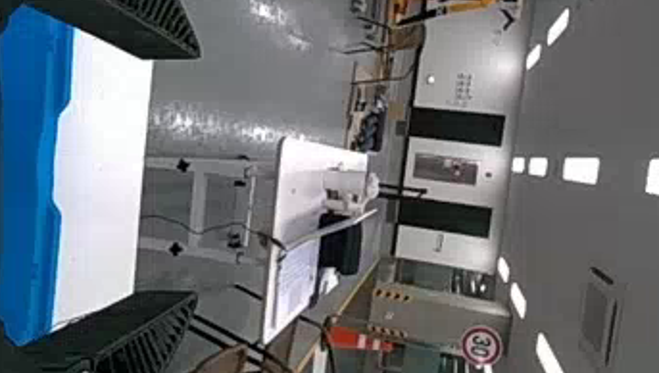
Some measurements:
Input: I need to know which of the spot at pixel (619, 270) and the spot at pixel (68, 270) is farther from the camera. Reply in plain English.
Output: The spot at pixel (619, 270) is further.
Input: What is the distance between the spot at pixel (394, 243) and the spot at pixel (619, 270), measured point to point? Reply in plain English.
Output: Approximately 17.2 ft.
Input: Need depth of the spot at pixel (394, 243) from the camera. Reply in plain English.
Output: The camera is 27.9 ft from the spot at pixel (394, 243).
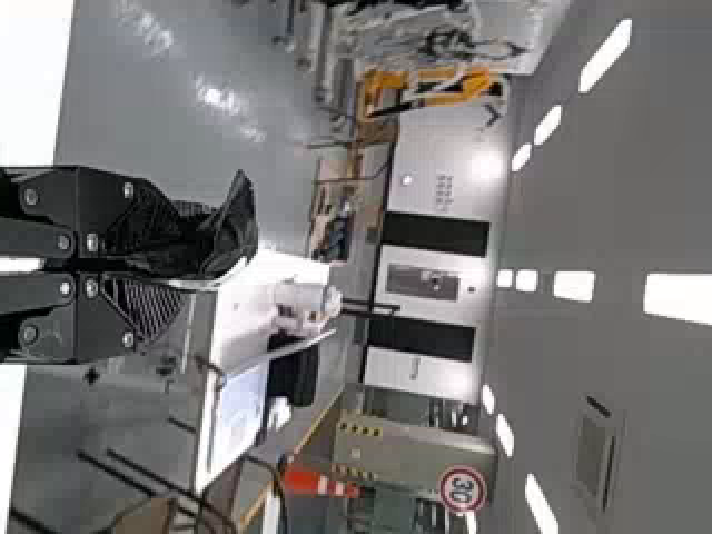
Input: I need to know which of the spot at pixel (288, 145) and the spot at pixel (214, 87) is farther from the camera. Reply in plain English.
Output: The spot at pixel (288, 145) is further.
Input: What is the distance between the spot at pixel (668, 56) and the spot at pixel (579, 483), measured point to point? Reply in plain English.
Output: Approximately 11.3 ft.
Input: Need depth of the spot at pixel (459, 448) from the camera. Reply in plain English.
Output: The camera is 23.7 ft from the spot at pixel (459, 448).
